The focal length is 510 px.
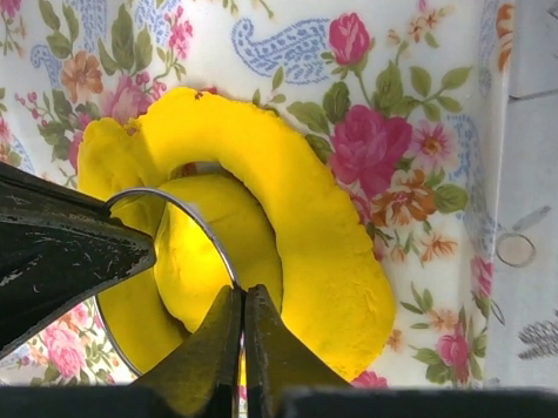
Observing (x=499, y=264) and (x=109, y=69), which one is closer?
(x=499, y=264)

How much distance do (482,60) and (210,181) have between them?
8.6cm

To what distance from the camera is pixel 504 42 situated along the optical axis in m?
0.127

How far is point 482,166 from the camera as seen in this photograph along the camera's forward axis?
0.134 meters

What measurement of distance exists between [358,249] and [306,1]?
0.238 feet

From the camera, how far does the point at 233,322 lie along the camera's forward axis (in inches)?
4.33

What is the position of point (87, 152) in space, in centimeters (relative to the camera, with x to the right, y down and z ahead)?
(-7.4, -2.2, 19.4)

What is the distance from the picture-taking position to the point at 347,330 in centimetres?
15.1

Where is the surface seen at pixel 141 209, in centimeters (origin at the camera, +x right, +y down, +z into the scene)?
(-4.9, 0.0, 18.0)

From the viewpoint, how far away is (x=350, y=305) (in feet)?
0.490

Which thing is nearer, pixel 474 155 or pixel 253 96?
pixel 474 155

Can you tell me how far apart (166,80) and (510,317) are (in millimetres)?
134

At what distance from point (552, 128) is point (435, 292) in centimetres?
5.3

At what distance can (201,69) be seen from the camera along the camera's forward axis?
17.1 cm

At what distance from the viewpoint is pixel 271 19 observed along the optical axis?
15.5 cm

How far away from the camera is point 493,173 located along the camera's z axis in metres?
0.134

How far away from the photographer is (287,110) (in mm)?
158

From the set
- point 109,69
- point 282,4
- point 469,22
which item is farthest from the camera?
point 109,69

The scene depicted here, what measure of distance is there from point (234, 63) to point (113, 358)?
15.3 centimetres

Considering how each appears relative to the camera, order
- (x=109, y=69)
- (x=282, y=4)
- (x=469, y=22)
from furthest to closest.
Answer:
(x=109, y=69), (x=282, y=4), (x=469, y=22)

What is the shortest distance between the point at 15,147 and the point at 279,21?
0.152 m

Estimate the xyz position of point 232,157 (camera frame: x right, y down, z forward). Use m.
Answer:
(-0.015, -0.016, 0.164)
